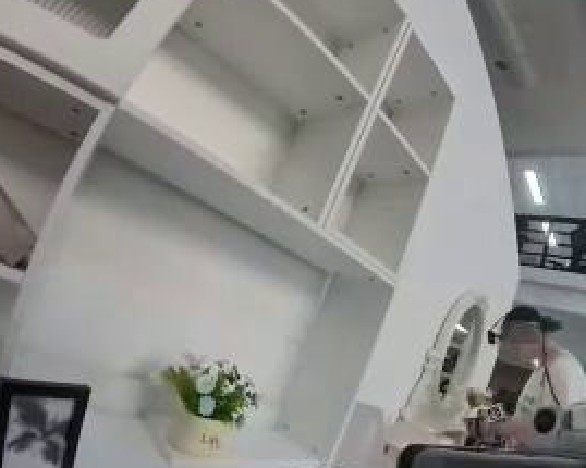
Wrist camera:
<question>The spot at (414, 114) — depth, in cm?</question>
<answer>107.3</answer>
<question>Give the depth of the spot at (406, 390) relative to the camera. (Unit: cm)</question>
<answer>136.6</answer>
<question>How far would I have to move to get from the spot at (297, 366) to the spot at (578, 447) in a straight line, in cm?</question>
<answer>85.9</answer>
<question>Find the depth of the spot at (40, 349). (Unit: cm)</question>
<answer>55.9</answer>
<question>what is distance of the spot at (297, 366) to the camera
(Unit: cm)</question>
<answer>92.7</answer>
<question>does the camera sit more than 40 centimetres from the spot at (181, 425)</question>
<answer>yes</answer>
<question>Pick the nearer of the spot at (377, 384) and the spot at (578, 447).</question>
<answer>spot at (578, 447)</answer>
